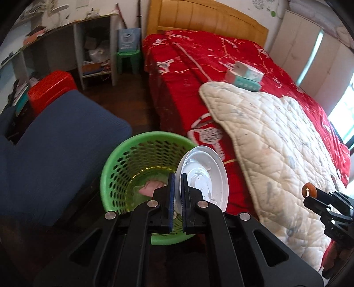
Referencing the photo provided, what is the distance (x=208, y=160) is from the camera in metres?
0.159

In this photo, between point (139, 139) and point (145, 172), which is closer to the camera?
point (139, 139)

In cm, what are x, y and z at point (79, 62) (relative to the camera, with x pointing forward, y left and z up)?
(88.7, 95.8, 77.9)

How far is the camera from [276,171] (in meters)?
0.250

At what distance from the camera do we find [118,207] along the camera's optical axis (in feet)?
0.925

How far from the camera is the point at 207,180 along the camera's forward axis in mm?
150

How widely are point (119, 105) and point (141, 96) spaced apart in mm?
217

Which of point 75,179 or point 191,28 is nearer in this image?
point 75,179

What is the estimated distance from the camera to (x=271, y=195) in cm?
22.2

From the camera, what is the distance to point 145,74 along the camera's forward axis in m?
1.429

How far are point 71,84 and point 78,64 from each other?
69.8 cm

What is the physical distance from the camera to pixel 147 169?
0.483 m

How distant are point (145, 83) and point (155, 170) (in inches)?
43.75

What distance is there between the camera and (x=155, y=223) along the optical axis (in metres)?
0.065

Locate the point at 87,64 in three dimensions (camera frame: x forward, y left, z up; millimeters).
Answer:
(955, 893, 779)

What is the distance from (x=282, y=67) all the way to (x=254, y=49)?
0.825m

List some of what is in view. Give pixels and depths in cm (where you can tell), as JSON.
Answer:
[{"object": "bed", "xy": [188, 72], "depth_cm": 59.0}, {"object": "green mesh wastebasket", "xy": [123, 163]}, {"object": "white plastic cup lid", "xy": [204, 177], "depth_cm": 15.1}]

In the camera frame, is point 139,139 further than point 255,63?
No
